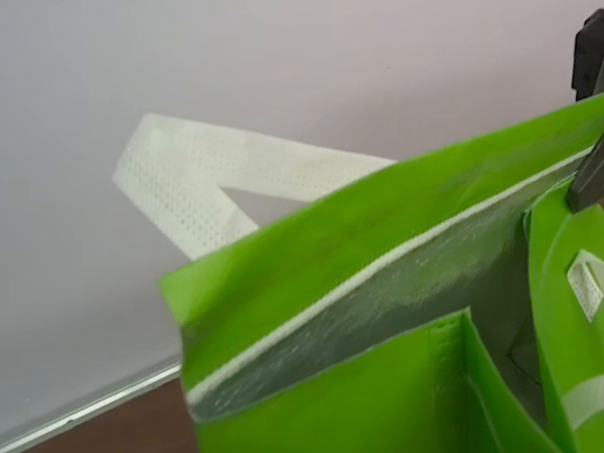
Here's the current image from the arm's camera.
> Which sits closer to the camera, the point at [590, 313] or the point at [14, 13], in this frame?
The point at [590, 313]
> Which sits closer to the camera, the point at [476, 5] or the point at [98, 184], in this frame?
The point at [98, 184]
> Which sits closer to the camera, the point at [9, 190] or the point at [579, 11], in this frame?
The point at [9, 190]
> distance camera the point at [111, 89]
469 millimetres
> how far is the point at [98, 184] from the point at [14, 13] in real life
123 millimetres
